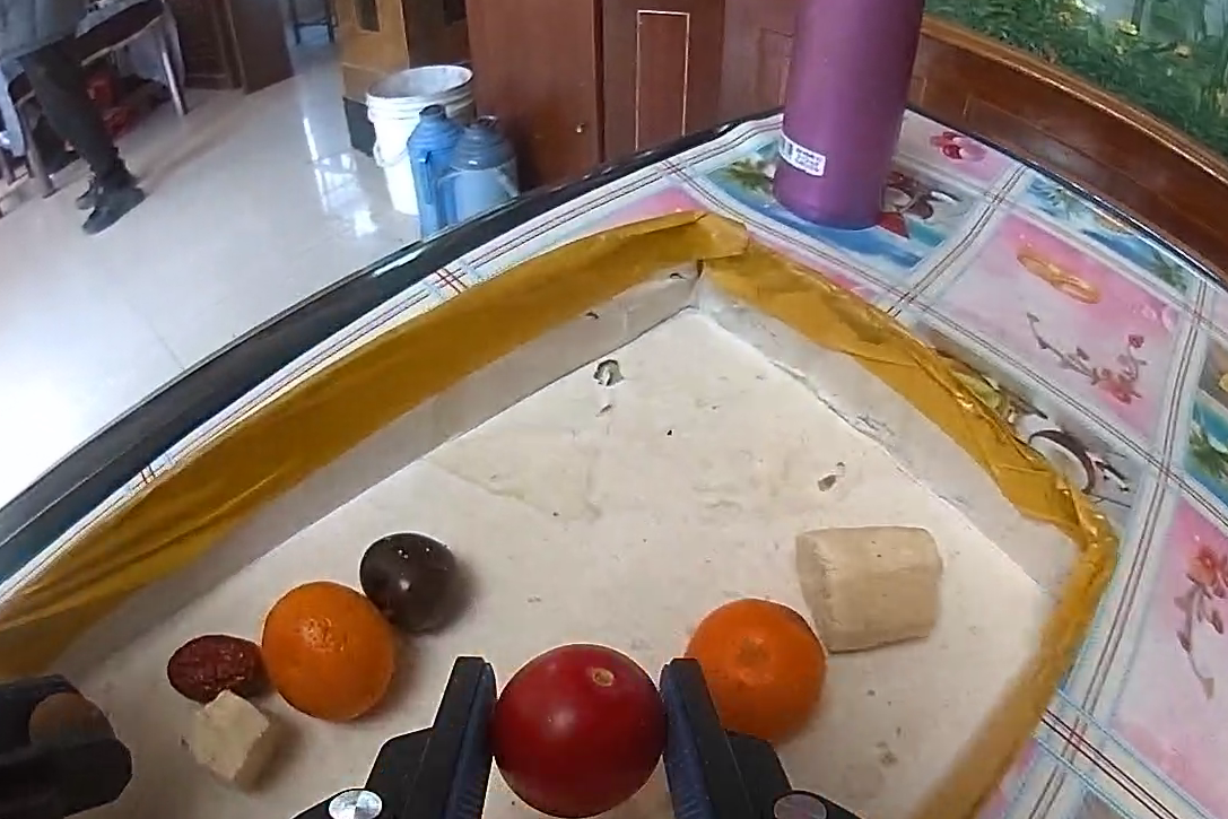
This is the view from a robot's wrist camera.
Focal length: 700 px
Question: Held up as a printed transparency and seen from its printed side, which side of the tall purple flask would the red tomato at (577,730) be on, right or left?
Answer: Left

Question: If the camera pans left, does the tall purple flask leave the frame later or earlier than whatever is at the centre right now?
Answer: Earlier

